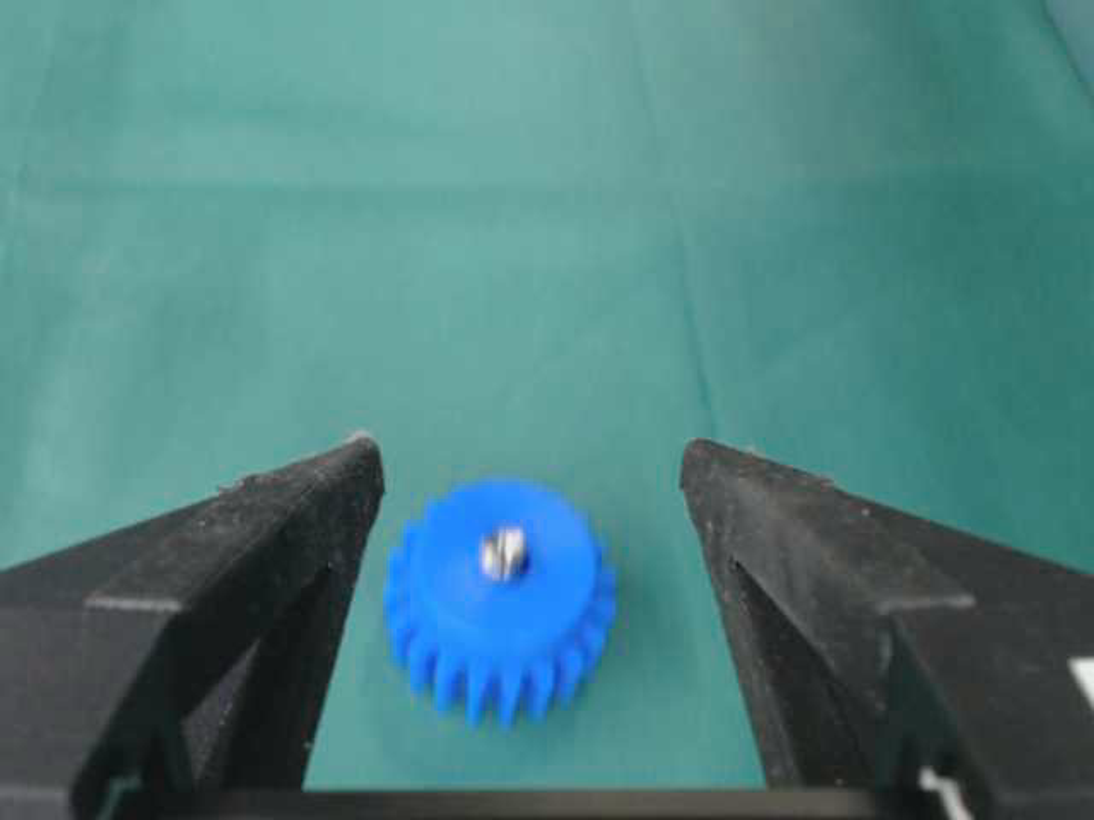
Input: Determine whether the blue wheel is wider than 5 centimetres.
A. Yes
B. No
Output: A.
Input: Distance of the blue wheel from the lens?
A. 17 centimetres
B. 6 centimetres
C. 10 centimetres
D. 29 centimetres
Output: D.
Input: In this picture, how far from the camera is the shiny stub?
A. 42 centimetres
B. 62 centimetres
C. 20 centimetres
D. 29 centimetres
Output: D.
